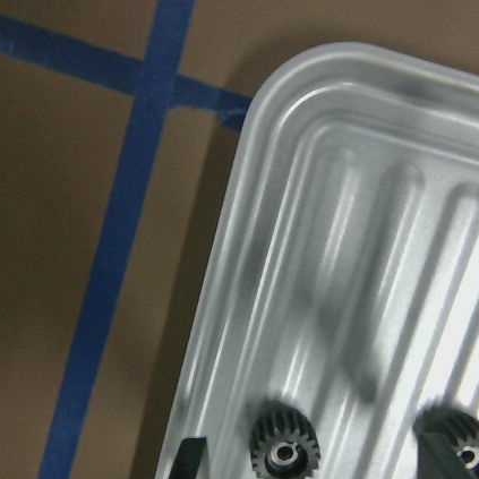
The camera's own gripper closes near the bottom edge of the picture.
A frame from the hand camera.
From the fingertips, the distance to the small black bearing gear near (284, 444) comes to 1 cm.
